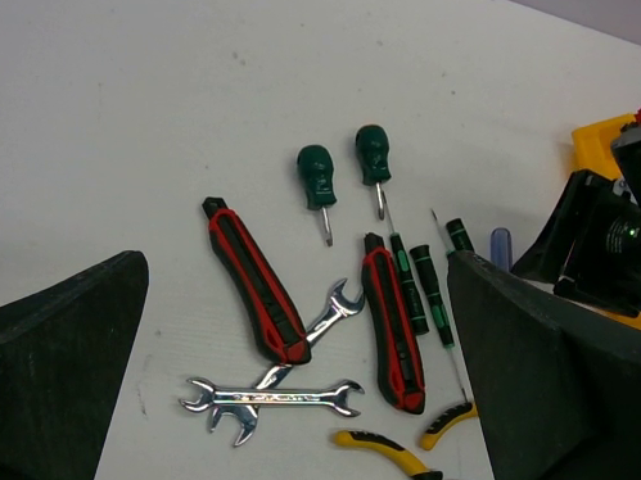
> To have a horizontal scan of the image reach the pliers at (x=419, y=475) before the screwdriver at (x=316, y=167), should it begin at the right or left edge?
right
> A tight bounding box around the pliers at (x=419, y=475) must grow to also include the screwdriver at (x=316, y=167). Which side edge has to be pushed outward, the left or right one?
left
